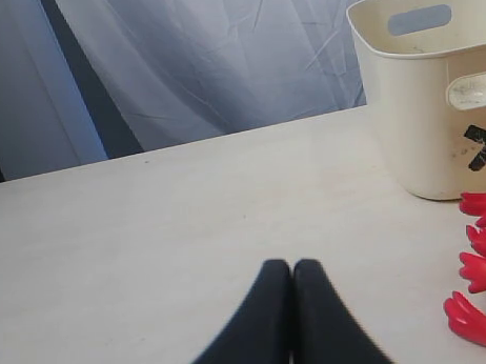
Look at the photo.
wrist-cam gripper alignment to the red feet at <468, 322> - 110 millimeters right, 136 millimeters down.
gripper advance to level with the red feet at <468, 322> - 165 millimeters.
